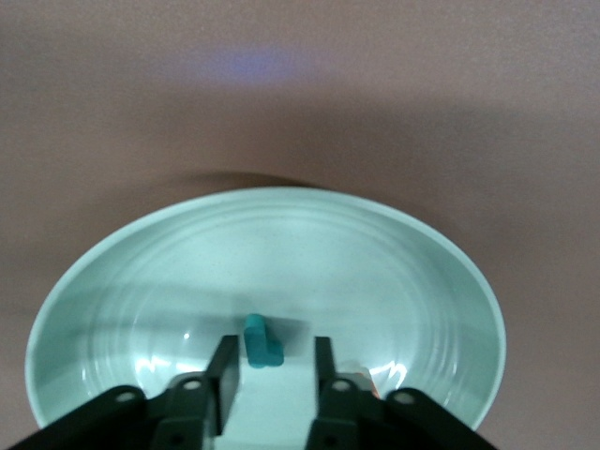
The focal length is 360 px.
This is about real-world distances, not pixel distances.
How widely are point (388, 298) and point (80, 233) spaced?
0.133 meters

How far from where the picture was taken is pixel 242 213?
13.5 cm

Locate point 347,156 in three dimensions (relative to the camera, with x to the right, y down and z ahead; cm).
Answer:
(1.7, -2.7, 14.0)

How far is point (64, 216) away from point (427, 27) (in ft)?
0.496

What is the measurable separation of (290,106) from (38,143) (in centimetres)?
9.1

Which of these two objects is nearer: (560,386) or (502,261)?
(502,261)

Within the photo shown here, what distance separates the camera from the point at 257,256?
14.8 centimetres

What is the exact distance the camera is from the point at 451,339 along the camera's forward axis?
0.168 meters

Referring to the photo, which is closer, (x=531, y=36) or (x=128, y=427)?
(x=128, y=427)

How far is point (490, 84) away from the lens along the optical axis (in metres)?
0.133

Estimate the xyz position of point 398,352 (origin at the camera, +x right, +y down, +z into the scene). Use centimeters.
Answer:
(4.8, 6.2, 17.8)

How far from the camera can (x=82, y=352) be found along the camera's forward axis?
152 millimetres

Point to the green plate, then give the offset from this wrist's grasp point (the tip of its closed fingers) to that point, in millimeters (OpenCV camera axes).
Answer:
(441,280), offset (69, -37, -12)

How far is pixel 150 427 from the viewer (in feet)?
0.344

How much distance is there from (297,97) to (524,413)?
0.227 metres

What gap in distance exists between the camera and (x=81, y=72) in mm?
120

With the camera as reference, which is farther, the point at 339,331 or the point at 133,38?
the point at 339,331

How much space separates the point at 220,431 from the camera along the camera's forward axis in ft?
0.416

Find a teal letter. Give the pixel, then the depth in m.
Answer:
(261, 342), 0.158 m
